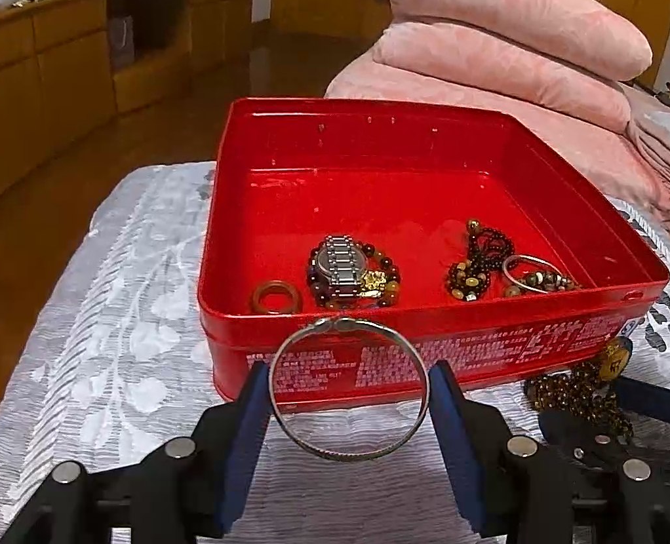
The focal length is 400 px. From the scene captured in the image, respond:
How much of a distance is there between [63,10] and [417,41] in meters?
1.26

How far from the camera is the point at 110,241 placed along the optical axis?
25.2 cm

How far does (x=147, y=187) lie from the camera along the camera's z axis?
307 mm

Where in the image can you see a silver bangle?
(531, 270)

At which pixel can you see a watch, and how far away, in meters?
(343, 263), 0.229 meters

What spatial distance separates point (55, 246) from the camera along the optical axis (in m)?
0.94

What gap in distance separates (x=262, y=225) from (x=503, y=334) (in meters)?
0.18

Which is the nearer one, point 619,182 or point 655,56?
point 619,182

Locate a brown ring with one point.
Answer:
[275, 295]

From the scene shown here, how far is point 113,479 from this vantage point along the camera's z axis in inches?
2.53

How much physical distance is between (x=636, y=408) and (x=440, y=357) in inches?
5.22

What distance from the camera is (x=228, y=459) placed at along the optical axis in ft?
0.23

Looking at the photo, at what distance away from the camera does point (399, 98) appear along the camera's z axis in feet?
2.25

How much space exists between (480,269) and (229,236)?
15.6 cm

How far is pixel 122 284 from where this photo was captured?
22.4cm

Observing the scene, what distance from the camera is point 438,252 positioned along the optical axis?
278 mm

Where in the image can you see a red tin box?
[547,337]

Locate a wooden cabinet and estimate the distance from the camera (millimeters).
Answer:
[42, 69], 1006 millimeters

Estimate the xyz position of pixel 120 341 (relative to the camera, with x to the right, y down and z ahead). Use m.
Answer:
(-0.116, 0.038, 0.193)

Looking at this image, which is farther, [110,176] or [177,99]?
[177,99]

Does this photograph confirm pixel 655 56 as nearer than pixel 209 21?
No

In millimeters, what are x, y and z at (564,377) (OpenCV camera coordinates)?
(129, 60, 195)
